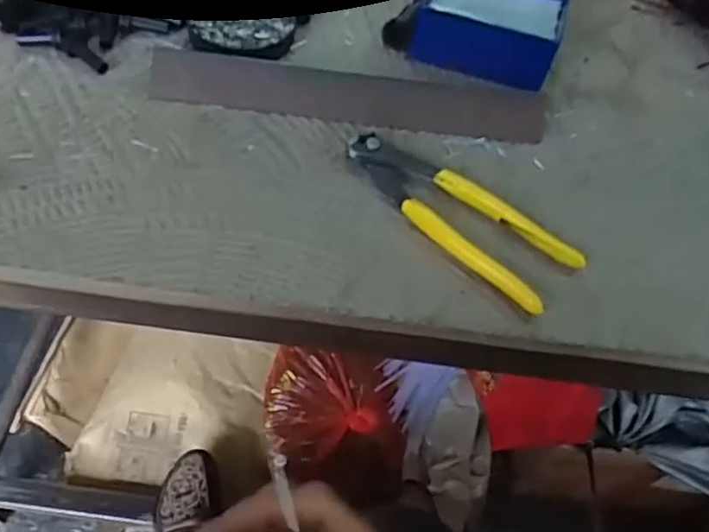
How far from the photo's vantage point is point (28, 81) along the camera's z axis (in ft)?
1.47

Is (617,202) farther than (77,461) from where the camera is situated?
No

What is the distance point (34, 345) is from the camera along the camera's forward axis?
1.05 meters

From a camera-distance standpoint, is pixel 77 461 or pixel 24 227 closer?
pixel 24 227

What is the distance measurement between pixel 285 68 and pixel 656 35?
1.177 feet

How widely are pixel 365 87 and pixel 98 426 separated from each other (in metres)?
0.77

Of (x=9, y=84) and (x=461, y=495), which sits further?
(x=461, y=495)

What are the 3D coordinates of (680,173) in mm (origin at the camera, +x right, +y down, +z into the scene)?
(236, -67, 474)

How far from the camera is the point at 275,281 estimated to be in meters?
0.37

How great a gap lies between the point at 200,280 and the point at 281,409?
2.246 ft

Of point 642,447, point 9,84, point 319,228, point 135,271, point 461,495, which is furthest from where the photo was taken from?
point 461,495

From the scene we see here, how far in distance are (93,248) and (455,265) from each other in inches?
8.55

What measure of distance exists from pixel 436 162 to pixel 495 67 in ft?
0.39

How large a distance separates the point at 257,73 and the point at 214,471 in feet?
2.05

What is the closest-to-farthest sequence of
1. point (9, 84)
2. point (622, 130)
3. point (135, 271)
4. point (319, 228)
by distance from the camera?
1. point (135, 271)
2. point (319, 228)
3. point (9, 84)
4. point (622, 130)

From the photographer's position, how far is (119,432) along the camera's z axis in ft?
3.25

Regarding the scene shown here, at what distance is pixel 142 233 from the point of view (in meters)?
0.38

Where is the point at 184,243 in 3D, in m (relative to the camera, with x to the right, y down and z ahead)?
(-0.103, -0.013, 0.377)

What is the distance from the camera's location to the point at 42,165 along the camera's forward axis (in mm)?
402

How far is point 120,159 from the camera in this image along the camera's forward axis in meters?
0.41

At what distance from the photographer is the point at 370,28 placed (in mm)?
544

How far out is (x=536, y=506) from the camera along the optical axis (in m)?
1.10

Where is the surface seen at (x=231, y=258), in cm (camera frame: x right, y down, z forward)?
(-7.4, -0.4, 37.4)
